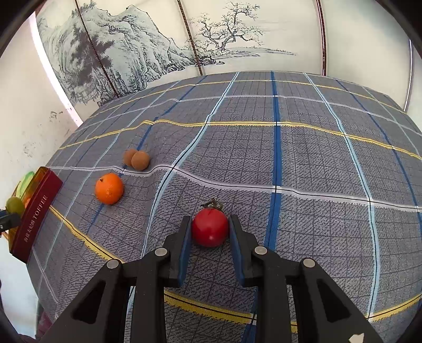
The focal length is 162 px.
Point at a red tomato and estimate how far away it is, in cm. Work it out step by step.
Pixel: (210, 231)
Opposite edges: (192, 222), (227, 222)
Size in pixels = 227 - 192 = 35 px
Actual size ≈ 2.5 cm
Distance from the camera = focal length × actual size / size in pixels = 162 × 2.5 / 35 = 11.6 cm
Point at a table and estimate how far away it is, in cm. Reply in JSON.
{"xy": [316, 158], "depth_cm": 14.8}
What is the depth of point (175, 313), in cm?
8.6
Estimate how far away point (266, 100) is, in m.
0.254
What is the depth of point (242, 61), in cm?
47.8
